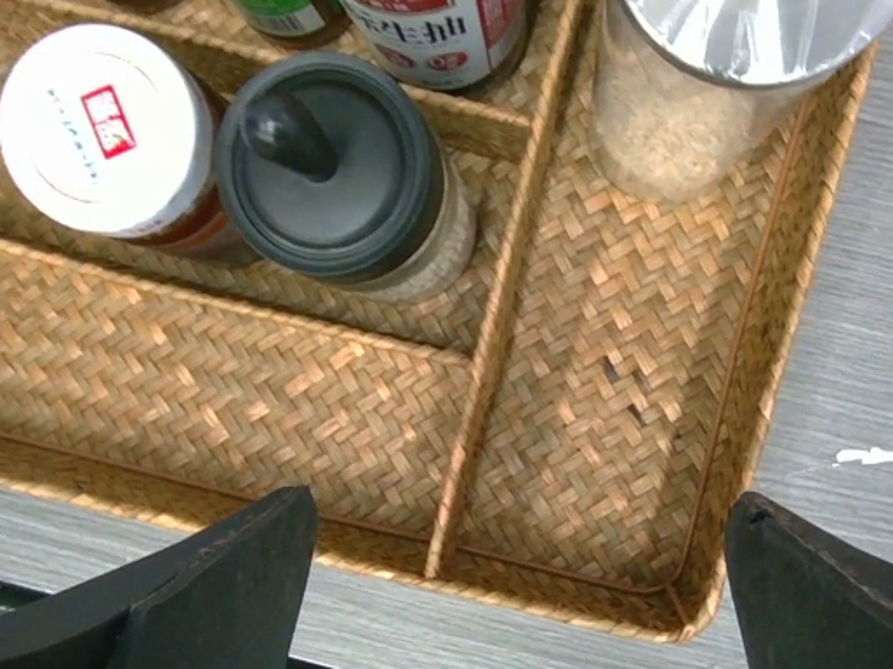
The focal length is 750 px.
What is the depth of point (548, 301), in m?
0.32
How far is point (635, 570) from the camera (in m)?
0.33
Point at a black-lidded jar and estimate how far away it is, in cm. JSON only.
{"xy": [344, 197], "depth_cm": 20.6}
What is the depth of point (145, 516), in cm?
26.9
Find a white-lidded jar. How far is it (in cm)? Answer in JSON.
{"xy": [110, 115], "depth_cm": 22.2}
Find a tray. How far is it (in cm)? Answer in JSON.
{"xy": [518, 423], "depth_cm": 32.2}
